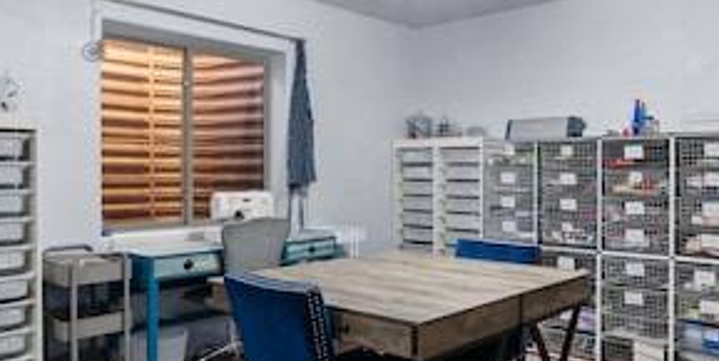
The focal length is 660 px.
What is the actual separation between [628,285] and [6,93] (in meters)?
3.43

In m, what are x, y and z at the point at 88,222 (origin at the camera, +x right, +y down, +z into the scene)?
(-1.44, 0.24, 3.88)

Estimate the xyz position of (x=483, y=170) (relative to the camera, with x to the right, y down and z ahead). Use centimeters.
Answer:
(90, -7, 451)

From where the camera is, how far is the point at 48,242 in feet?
12.4

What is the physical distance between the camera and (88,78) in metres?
3.88

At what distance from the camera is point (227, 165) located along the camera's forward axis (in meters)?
4.75

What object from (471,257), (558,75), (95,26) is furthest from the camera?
(558,75)

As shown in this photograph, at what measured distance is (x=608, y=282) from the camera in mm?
3812

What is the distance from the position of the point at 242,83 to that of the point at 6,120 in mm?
1858

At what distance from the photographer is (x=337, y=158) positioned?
5.04m

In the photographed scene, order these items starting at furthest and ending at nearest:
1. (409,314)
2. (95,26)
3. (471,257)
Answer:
(95,26), (471,257), (409,314)

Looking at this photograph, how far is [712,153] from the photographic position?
3.34m

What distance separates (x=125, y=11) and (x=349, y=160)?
1844 mm

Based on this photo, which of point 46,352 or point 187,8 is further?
point 187,8

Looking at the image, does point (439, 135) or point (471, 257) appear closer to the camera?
point (471, 257)

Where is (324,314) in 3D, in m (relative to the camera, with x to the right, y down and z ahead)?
(-0.08, 0.39, 1.91)

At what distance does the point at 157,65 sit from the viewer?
4.42 metres

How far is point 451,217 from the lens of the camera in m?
4.80

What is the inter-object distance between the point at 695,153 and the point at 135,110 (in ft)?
11.0

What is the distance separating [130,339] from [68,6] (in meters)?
1.81

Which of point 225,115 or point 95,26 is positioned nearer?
point 95,26

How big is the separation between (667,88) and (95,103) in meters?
3.43

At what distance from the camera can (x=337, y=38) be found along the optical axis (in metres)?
5.04
